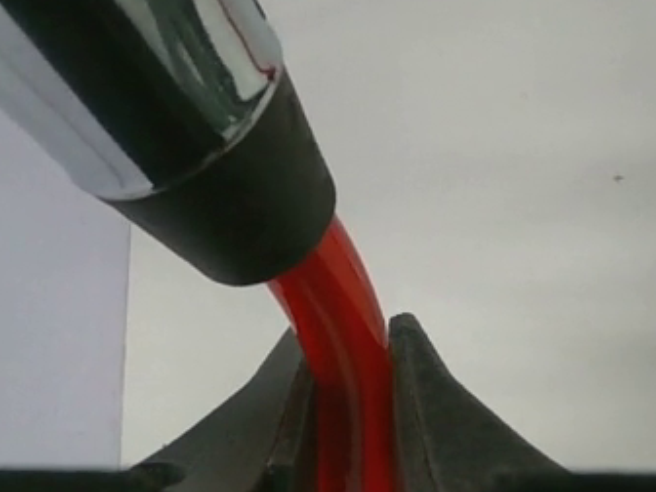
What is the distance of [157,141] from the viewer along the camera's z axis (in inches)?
2.92

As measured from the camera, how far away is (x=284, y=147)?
8.4 cm

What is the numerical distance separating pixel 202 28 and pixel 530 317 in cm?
29.0

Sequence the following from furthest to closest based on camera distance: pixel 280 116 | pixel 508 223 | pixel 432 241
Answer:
pixel 432 241 > pixel 508 223 > pixel 280 116

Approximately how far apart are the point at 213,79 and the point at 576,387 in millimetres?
282

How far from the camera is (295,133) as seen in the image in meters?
0.086

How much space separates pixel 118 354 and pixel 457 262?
32.6cm

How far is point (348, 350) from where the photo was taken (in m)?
0.107

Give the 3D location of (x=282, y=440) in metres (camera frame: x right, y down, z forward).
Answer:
(-0.005, 0.022, 0.086)

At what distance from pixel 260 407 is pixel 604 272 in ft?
0.816

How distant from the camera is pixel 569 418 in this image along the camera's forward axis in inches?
12.62

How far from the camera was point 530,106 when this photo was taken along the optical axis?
34.3 cm

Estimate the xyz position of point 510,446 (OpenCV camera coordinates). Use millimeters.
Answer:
(20, 22, 83)

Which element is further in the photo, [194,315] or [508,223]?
[194,315]

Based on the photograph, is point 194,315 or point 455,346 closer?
point 455,346

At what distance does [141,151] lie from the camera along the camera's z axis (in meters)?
0.075

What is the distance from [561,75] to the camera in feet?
1.087

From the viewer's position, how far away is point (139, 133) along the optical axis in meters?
0.073

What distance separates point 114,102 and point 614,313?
27.8cm

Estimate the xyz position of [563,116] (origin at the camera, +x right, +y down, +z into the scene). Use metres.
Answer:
(0.104, -0.058, 0.330)

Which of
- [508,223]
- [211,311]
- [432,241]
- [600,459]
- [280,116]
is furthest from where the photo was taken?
[211,311]

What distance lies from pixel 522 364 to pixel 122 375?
358 millimetres
